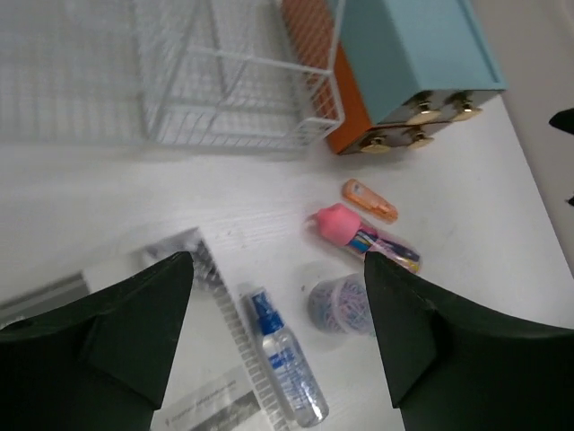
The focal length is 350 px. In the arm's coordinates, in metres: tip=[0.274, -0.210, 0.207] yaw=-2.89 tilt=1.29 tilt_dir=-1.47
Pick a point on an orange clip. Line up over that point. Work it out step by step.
Orange clip: at (357, 193)
Going straight down, the gripper lands at: (181, 309)
Gap right in the image ≈ 0.194 m
Gap up in the image ≈ 0.148 m
Image right, in the arm's axes = (cos(yaw), sin(yaw)) = (cos(-2.89), sin(-2.89)) = (-0.969, -0.249)
Image up, in the arm's axes = (-sin(yaw), cos(yaw)) = (0.249, -0.969)
Move = gap right * image right + gap up * image up = 0.194 * (-0.969, -0.249) + 0.148 * (0.249, -0.969) = (-0.151, -0.192) m
Goal = tip + move = (0.274, -0.210) + (-0.151, -0.192) = (0.123, -0.402) m
Distance to move = sqrt((-0.151)^2 + (-0.192)^2) = 0.244 m
Lined up before the move (within 0.02 m)? 0.244 >= 0.02, so no
